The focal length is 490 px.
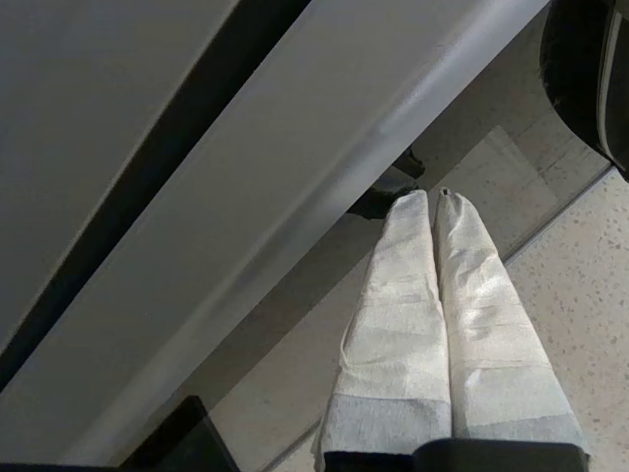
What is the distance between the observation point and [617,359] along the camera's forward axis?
291mm

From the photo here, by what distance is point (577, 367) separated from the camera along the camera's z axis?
11.97 inches

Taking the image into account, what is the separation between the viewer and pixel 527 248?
327 mm

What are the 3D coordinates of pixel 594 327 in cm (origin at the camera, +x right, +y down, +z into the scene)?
(18.6, 6.1, 30.0)

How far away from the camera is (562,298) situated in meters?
0.312

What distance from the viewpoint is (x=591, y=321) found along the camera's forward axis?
0.988 ft

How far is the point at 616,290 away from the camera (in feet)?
0.965

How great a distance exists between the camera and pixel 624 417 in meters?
0.287

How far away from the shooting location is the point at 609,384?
29.3 centimetres

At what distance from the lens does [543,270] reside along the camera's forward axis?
0.320 metres
